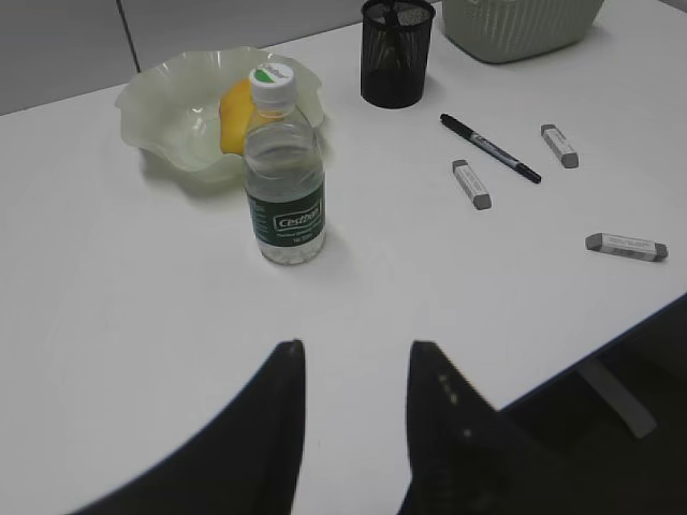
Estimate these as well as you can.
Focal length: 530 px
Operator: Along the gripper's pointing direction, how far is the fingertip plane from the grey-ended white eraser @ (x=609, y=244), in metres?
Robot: About 0.327 metres
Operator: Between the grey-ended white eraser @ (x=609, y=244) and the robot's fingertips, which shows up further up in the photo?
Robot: The grey-ended white eraser @ (x=609, y=244)
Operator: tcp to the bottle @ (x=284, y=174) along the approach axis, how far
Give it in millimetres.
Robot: About 277 millimetres
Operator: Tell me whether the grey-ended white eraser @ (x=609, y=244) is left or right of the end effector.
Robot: Right
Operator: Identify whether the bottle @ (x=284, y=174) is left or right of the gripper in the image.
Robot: Left
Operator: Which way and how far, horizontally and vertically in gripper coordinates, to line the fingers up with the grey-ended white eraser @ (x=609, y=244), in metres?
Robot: Right by 0.223 metres, down by 0.093 metres
